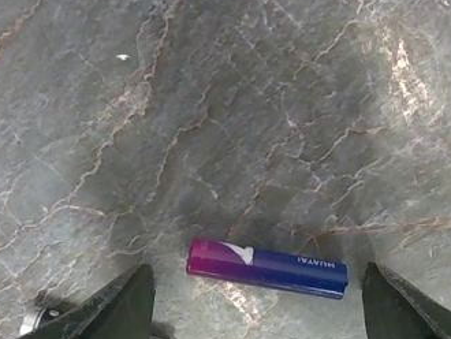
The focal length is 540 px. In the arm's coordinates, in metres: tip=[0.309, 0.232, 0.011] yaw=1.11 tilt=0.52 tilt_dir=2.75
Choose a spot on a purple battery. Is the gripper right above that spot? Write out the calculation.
Purple battery: at (216, 260)
Going straight down, the gripper lands at: (256, 279)
Offset right in the picture ≈ -0.010 m
Offset up in the picture ≈ 0.009 m
Picture right, in the arm's axes = (cos(yaw), sin(yaw)) = (cos(1.11), sin(1.11)) = (0.445, 0.896)
Picture up, in the arm's axes = (-sin(yaw), cos(yaw)) = (-0.896, 0.445)
Move = offset right * picture right + offset up * picture up = -0.010 * (0.445, 0.896) + 0.009 * (-0.896, 0.445) = (-0.013, -0.005) m
Target = tip + move = (0.309, 0.232) + (-0.013, -0.005) = (0.296, 0.227) m
Distance to move = sqrt((-0.013)^2 + (-0.005)^2) = 0.014 m
Lined up (within 0.02 m)? 0.014 < 0.02, so yes
